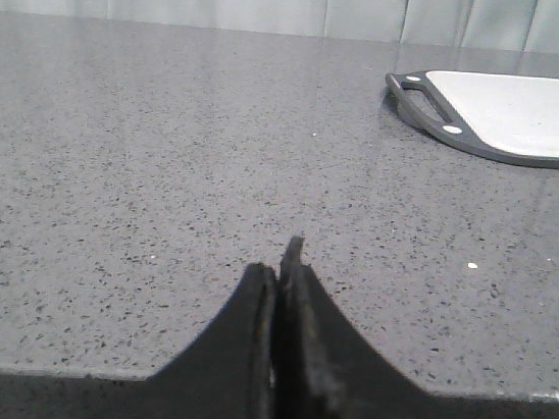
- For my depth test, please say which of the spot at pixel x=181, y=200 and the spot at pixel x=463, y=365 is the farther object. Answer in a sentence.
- The spot at pixel x=181, y=200, it's more distant.
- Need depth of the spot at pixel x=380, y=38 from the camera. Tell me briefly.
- 733 mm, roughly.
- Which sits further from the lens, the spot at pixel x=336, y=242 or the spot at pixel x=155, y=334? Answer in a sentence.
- My answer is the spot at pixel x=336, y=242.
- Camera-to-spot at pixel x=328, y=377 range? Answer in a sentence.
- I'd say 72 mm.
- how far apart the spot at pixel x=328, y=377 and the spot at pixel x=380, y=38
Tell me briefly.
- Around 732 mm.
